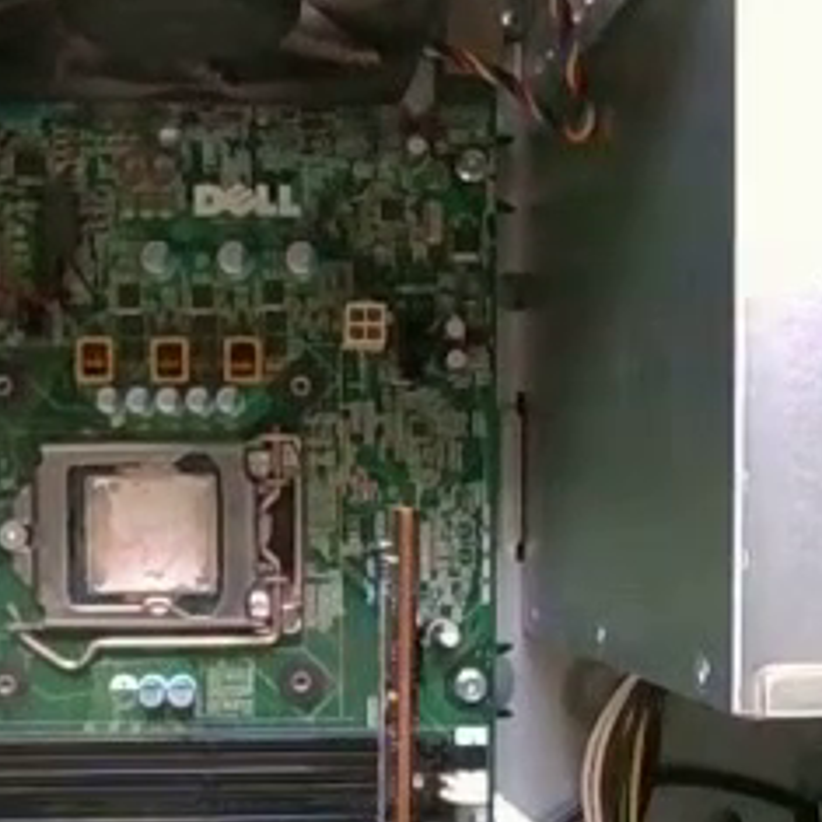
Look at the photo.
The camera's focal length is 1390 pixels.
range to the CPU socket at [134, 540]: 13.7 inches
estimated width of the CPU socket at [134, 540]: 1.9 inches
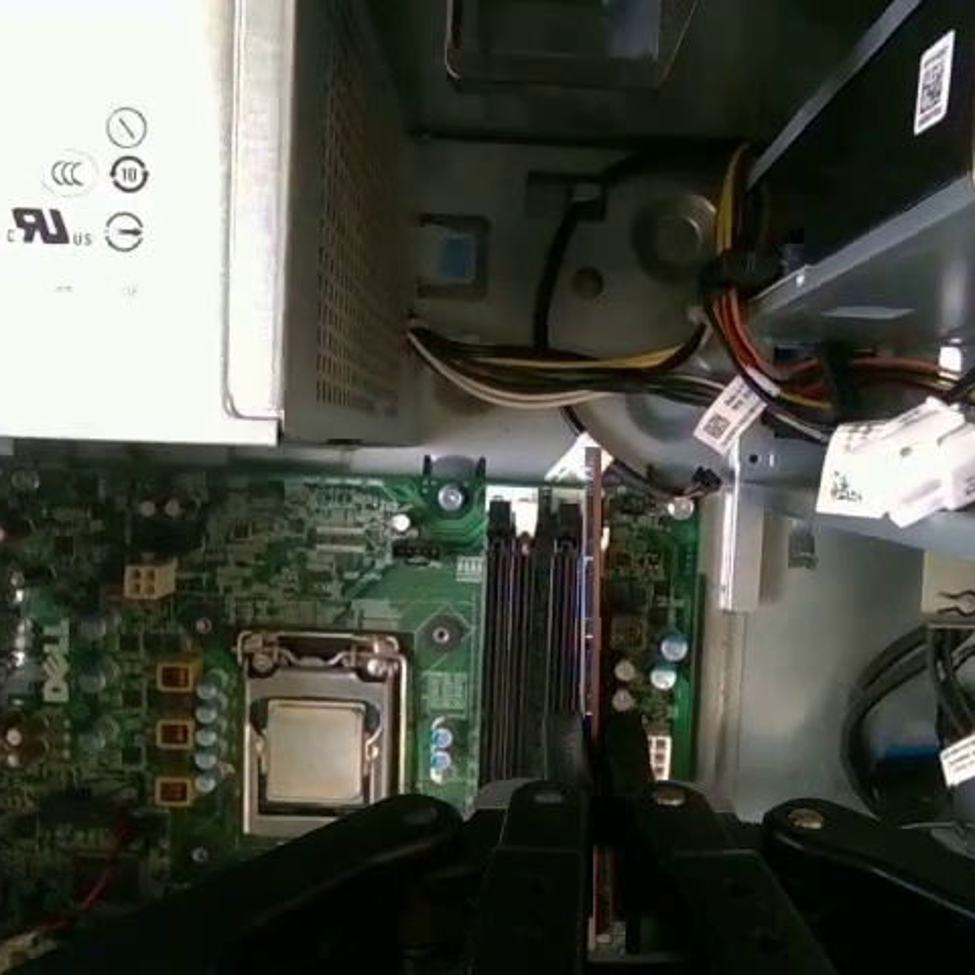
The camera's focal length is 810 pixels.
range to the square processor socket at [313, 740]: 9.9 inches
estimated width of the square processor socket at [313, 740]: 1.2 inches
